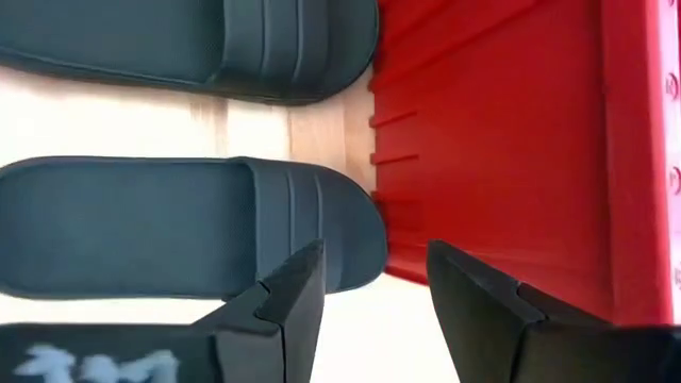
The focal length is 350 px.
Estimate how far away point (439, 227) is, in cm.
22.3
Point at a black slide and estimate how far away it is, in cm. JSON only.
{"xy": [133, 228], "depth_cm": 20.5}
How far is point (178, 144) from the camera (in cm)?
22.8
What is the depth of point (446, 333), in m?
0.090
